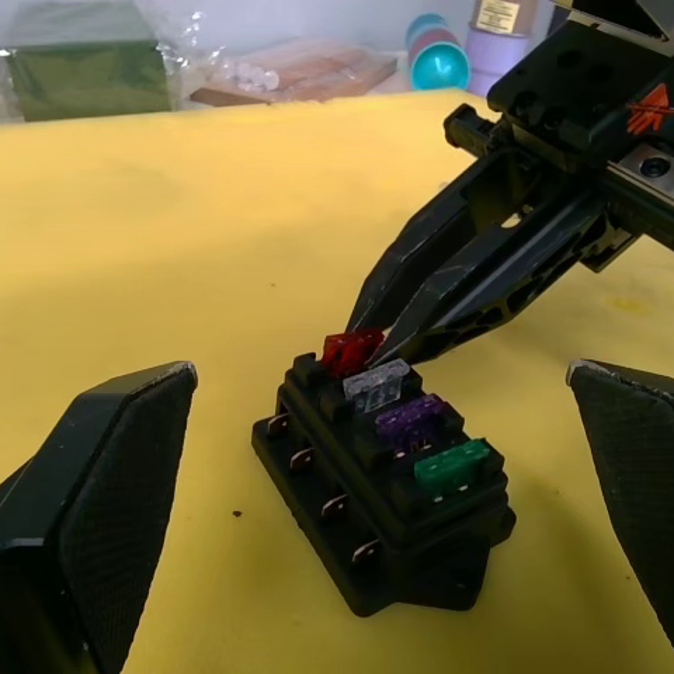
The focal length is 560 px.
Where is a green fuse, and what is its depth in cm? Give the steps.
Pixel: (447, 473)
Edge pixels: (447, 451), (463, 489)
Size in pixels = √((463 - 447)² + (489 - 451)²) = 41 px
Physical size ≈ 1.0 cm
Depth = focal length · physical size / size in pixels = 560 · 1.0 / 41 = 13.7 cm
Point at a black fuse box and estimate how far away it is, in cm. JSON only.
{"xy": [403, 534], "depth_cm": 12.5}
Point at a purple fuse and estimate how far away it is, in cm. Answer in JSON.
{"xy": [406, 427], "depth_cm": 14.0}
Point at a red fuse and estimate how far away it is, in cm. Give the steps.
Pixel: (347, 351)
Edge pixels: (321, 359), (376, 348)
Size in pixels = √((376 - 321)² + (359 - 348)²) = 56 px
Physical size ≈ 1.6 cm
Depth = focal length · physical size / size in pixels = 560 · 1.6 / 56 = 16.0 cm
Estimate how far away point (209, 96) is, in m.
0.51
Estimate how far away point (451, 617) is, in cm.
13.4
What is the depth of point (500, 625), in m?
0.13
